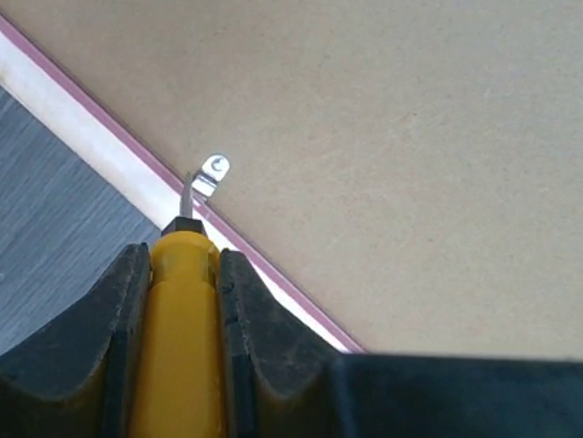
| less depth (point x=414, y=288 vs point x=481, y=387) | point x=481, y=387 |
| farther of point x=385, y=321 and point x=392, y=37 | point x=385, y=321 |
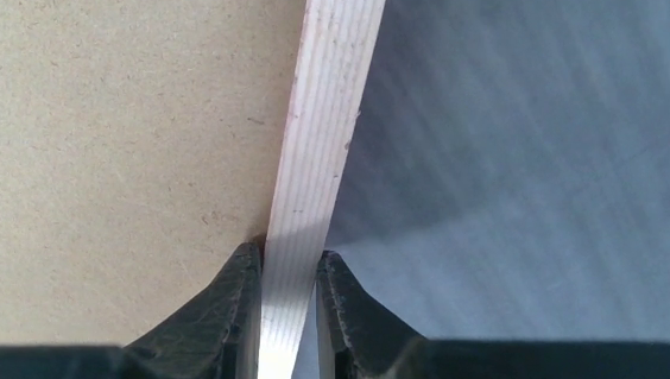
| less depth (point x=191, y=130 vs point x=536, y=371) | point x=536, y=371 |
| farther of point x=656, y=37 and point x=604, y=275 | point x=604, y=275 |
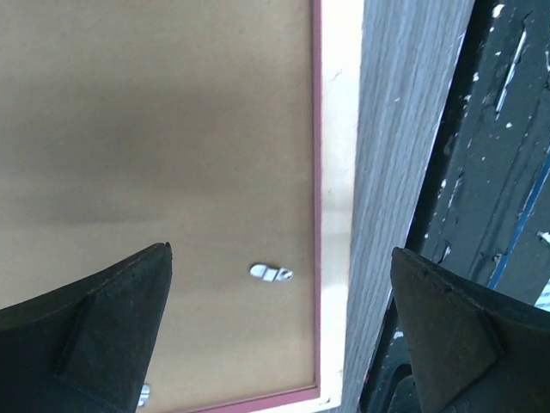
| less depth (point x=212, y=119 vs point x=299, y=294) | point x=212, y=119 |
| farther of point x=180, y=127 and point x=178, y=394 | point x=178, y=394 |
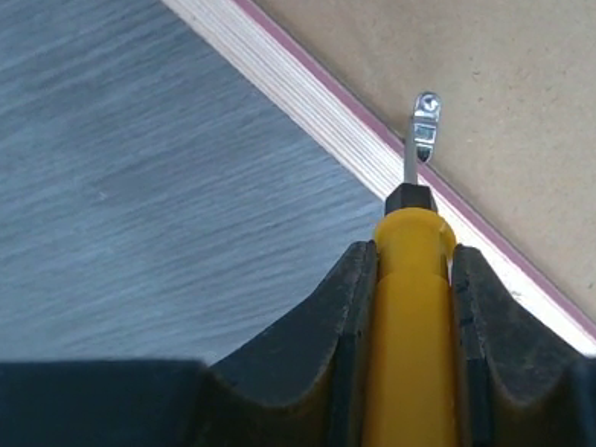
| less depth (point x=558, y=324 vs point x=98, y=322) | point x=558, y=324 |
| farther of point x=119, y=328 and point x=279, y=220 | point x=119, y=328 |
